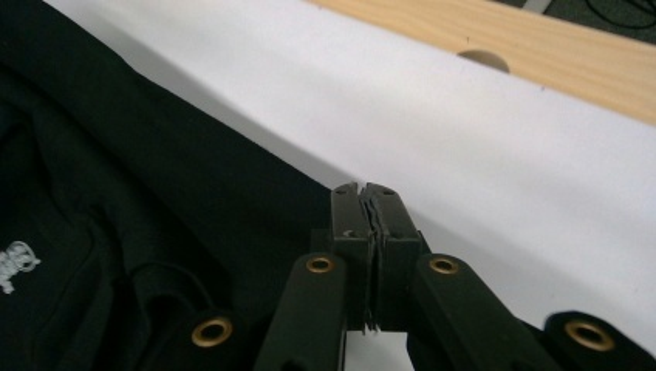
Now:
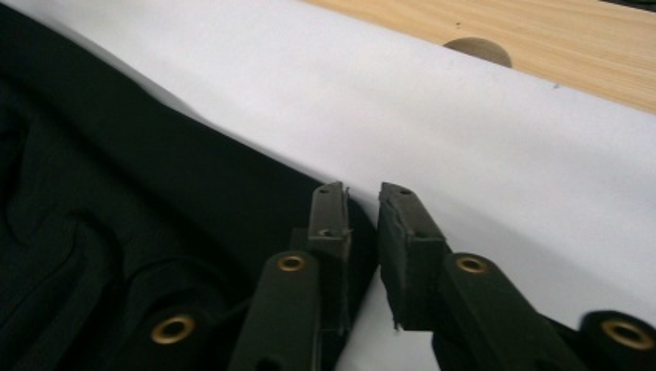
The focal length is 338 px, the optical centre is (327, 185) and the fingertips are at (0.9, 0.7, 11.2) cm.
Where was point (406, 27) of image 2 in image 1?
[425, 39]
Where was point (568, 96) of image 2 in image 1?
[551, 96]
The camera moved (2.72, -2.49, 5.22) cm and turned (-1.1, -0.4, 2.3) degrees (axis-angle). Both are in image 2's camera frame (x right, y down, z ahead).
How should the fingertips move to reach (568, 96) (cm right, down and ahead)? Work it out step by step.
Match in image 1: (551, 96)
Lens distortion: small, but the shift is too small to rely on once the turn is undone
Estimated depth ≈ 17.2 cm
Right of the camera ≈ 12.4 cm
Down from the camera ≈ -4.6 cm
Offset = (right, down, depth) − fingertips = (12.4, -4.6, 17.2) − (0.9, 0.7, 11.2) = (11.5, -5.3, 6.0) cm
Is that point where the fingertips would close? no
